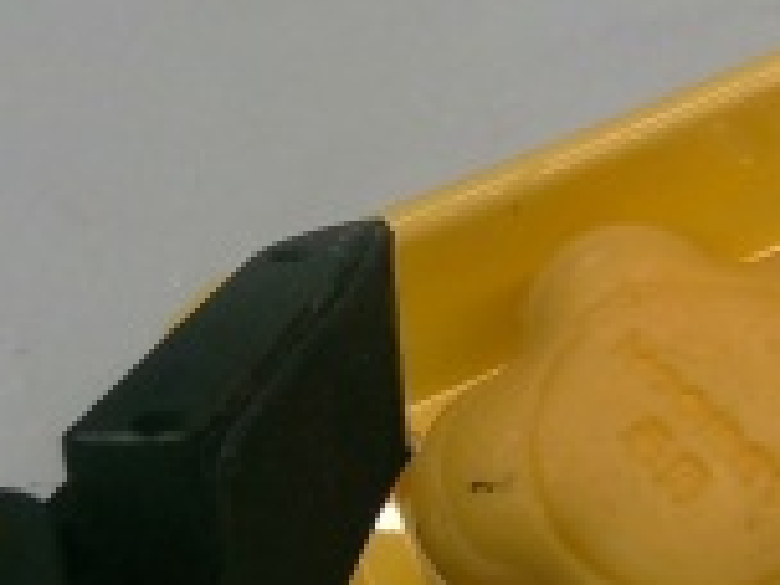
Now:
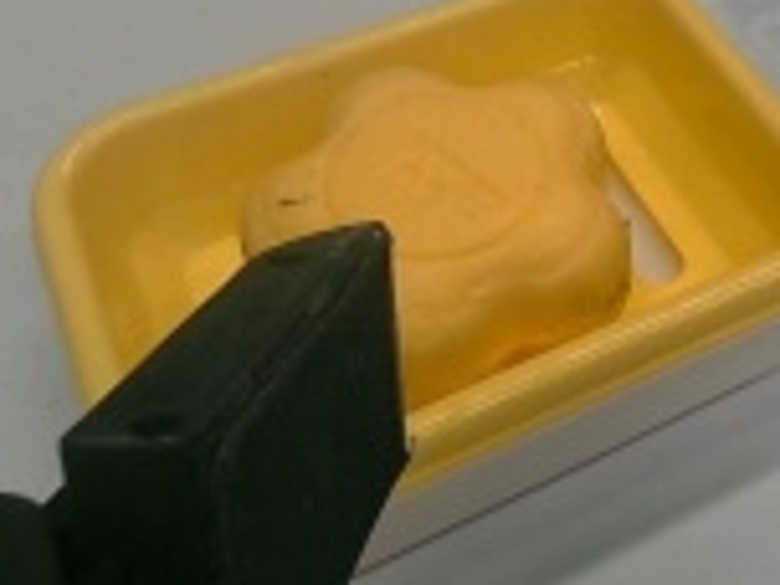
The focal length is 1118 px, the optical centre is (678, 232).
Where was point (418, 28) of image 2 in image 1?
[641, 135]
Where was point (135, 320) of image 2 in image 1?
hidden
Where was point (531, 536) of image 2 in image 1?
out of view
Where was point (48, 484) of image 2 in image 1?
out of view
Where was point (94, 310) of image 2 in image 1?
out of view
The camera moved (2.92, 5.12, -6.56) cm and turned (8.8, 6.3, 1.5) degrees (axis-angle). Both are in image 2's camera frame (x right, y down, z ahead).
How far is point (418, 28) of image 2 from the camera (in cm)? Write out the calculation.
In image 1: (641, 135)
Lens distortion: small
With the camera's turn undone = (641, 135) rotated by (-8.8, -6.3, -1.5) degrees = (517, 310)
Disparity in y = 310 - 28 = 282 px
Pixels from centre = 310 - 232 = 78 px
Depth = (focal length * move down - pixels from centre * move ahead) / disparity = (1118 * 5.12 - 78 * (-6.56)) / 282 = (5724.16 - (-511.68)) / 282 = 6235.84 / 282 = 22.1 cm
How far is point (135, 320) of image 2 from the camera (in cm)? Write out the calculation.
In image 1: hidden, so can't triangulate
Depth ~ 19.4 cm
